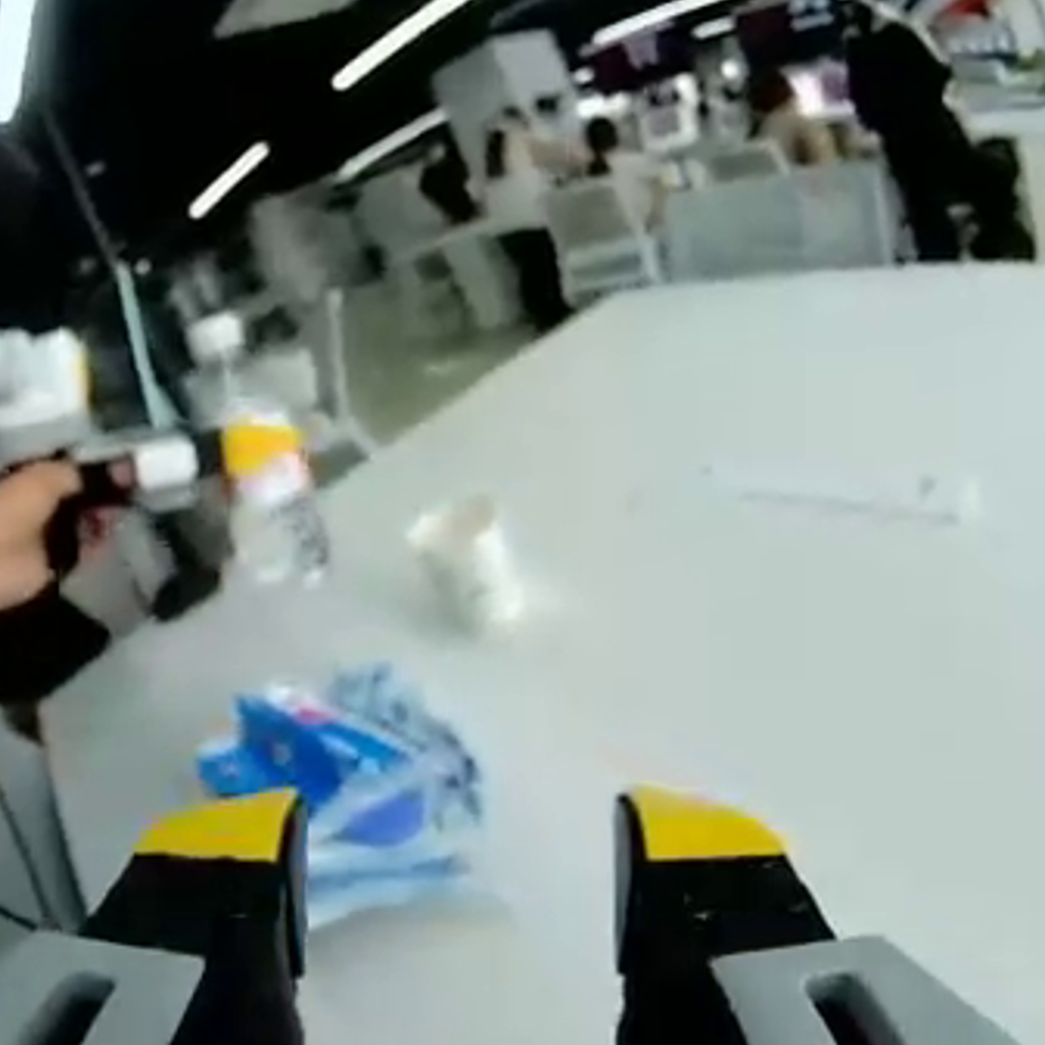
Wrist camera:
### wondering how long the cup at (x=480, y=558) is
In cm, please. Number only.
9.7

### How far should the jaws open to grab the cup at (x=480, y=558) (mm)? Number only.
58

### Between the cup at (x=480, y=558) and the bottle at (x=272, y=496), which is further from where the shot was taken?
cup

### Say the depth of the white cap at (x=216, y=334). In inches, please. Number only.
14.8

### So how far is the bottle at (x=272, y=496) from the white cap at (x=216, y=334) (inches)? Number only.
4.3

